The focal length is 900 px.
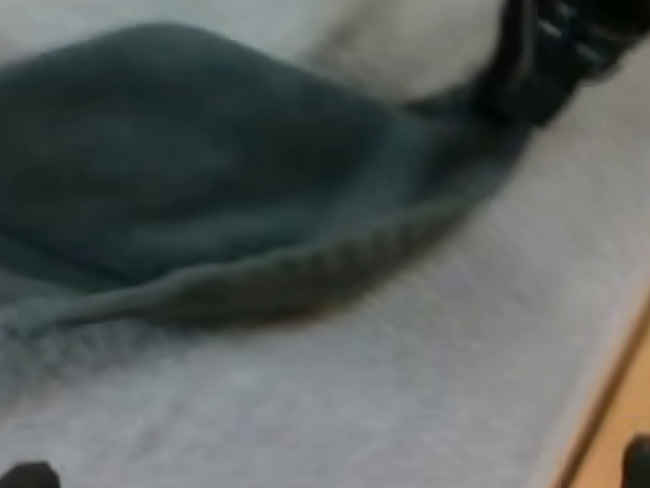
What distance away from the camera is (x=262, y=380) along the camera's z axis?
36.6 cm

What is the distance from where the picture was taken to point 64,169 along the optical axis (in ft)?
1.24

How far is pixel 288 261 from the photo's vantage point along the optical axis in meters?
0.38

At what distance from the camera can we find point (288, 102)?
40.3cm

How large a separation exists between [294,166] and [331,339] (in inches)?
3.16

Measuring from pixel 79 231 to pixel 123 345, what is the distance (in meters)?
0.05

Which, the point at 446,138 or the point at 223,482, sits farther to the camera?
the point at 446,138

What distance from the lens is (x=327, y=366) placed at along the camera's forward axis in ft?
1.23

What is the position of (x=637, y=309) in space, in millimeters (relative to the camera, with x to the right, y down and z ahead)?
(143, 30, 420)

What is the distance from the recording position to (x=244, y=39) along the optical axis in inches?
17.25

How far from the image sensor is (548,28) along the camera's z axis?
1.107ft

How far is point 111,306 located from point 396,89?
180 mm

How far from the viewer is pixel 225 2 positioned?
44.6 centimetres

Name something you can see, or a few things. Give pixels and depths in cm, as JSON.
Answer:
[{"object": "held towel", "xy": [176, 178], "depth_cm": 38.8}]

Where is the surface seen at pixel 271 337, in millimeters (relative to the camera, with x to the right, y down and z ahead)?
(-22, 39, 375)

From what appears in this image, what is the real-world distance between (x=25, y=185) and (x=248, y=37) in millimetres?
134
